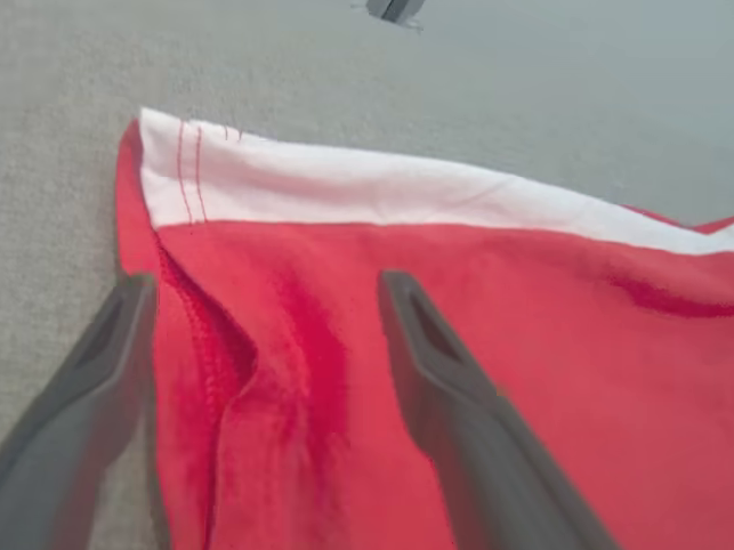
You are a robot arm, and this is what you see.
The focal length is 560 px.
Less than 4 inches between the lens and the point at (24, 526)? Return a boolean.
true
Depth of the point at (629, 98) from the viewer (inches)? Reply in plain English.
The camera is separated from the point at (629, 98) by 34.6 inches.
I need to know which is nearer the camera, the point at (629, 46) or the point at (11, 10). Reply in plain English.
When the point at (629, 46) and the point at (11, 10) are compared by distance to the camera, the closer is the point at (11, 10).
